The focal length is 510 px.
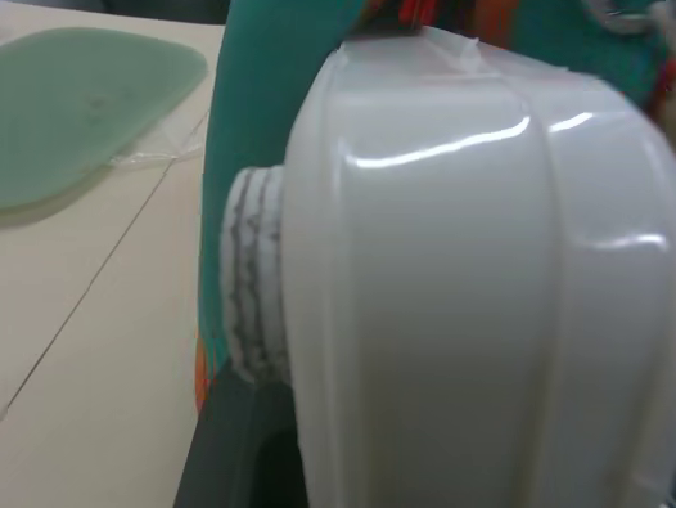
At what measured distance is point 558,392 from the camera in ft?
0.205

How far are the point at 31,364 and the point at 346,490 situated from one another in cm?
30.8

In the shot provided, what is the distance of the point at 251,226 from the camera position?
63 mm

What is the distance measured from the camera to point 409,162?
60mm

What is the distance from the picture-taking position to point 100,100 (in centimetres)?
49.8

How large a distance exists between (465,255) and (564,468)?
29 millimetres

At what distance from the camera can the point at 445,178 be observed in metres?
0.060

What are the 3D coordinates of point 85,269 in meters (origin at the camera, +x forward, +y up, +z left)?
(0.358, -0.011, 0.179)

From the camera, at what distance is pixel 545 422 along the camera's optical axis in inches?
2.47

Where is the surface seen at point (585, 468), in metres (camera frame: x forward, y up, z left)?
(0.063, -0.026, -0.030)

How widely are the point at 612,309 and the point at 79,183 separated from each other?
434mm

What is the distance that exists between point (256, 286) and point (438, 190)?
2.5 cm

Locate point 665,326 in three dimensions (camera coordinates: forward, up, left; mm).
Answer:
(58, -8, -38)

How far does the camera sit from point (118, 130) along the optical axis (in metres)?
0.461

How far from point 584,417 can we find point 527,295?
0.054 feet

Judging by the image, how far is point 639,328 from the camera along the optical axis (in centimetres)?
5.9

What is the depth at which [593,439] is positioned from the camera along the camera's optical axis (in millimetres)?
62
